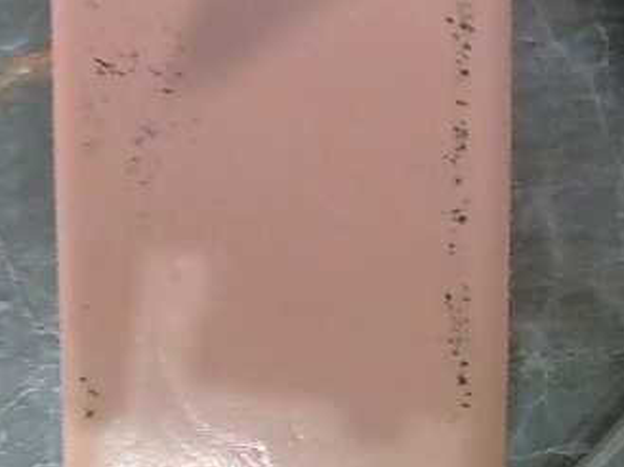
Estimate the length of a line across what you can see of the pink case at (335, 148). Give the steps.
Actual size ≈ 6.6 cm
Edges: (56, 148), (510, 148)
Size in pixels = 510 − 56 = 454 px
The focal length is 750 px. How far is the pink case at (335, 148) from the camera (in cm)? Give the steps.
Distance = focal length × actual size / size in pixels = 750 × 6.6 / 454 = 10.9 cm
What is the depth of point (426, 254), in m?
0.104
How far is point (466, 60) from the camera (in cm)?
10.2
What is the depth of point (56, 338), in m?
0.144
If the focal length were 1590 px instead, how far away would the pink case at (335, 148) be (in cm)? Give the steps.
Distance = focal length × actual size / size in pixels = 1590 × 6.6 / 454 = 23.1 cm
